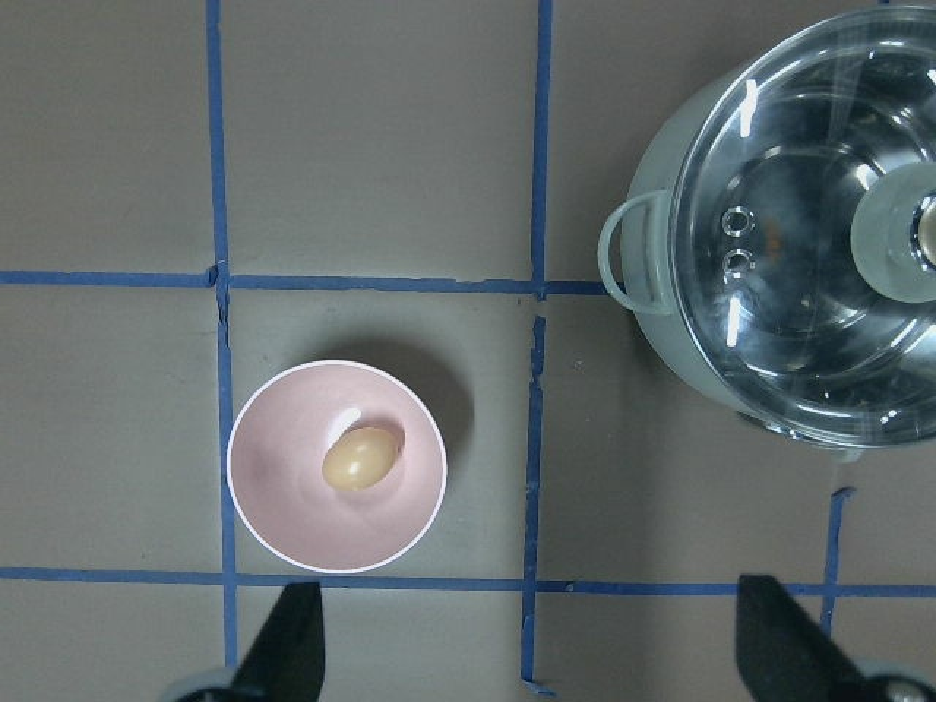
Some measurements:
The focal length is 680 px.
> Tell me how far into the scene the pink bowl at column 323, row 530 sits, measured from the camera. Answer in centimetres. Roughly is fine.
51 centimetres
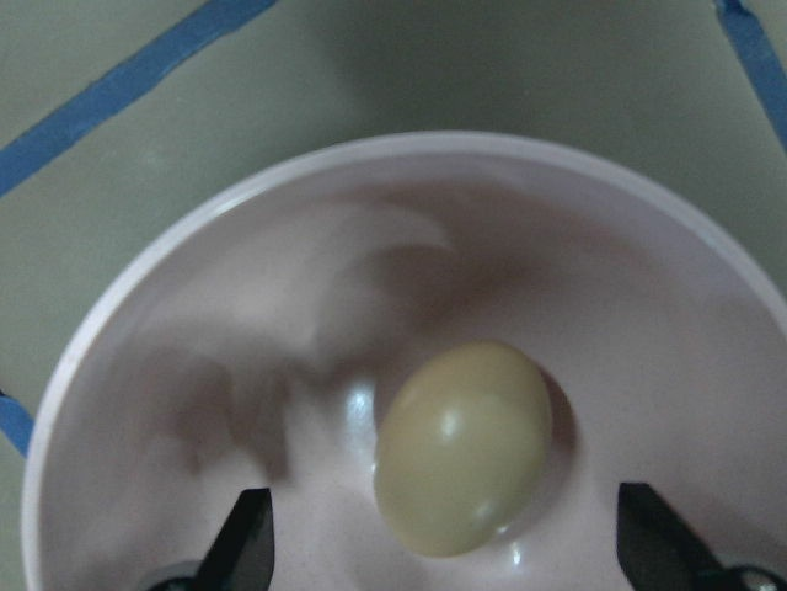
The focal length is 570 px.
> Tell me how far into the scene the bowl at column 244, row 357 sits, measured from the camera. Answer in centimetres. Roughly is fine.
15 centimetres
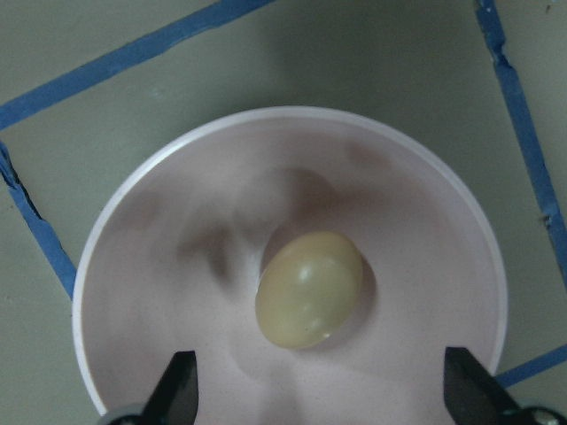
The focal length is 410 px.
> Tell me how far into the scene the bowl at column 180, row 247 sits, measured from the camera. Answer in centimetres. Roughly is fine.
19 centimetres
